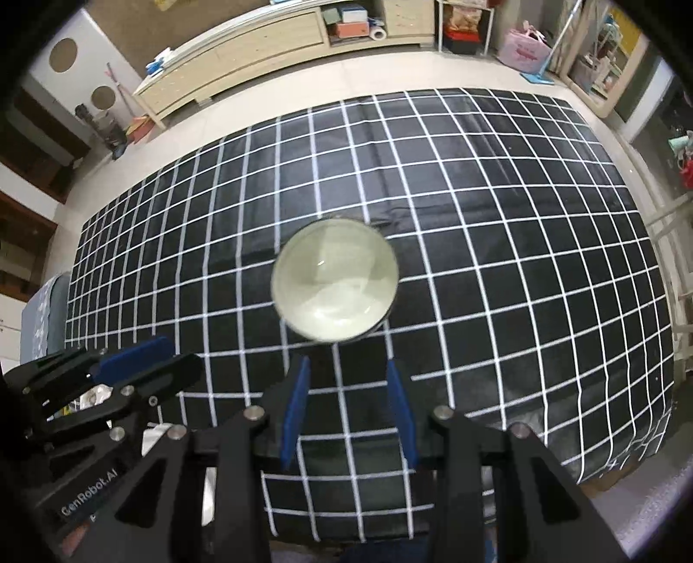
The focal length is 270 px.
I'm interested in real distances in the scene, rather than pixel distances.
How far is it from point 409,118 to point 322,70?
3.392 ft

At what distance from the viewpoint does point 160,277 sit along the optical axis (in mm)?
271

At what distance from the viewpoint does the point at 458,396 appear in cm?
19.0

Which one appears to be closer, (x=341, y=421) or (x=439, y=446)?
(x=439, y=446)

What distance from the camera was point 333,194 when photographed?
0.844ft

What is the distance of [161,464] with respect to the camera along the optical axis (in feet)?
0.171

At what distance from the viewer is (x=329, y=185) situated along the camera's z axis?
0.261 m

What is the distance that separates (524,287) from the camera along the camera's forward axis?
0.665ft

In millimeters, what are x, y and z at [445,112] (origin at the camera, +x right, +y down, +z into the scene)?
(127, -230, 266)

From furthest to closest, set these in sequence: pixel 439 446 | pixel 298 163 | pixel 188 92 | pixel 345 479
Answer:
pixel 188 92
pixel 298 163
pixel 345 479
pixel 439 446

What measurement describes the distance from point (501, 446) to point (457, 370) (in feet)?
0.470

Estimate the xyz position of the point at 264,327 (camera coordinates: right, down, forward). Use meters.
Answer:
(-0.076, 0.032, 0.235)

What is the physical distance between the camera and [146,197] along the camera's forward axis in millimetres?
319

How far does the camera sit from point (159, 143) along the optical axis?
1.010m

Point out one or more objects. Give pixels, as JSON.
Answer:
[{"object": "long wooden cabinet", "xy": [269, 52]}]

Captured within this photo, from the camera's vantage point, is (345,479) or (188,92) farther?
(188,92)

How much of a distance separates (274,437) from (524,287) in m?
0.232

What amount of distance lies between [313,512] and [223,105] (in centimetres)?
147.7
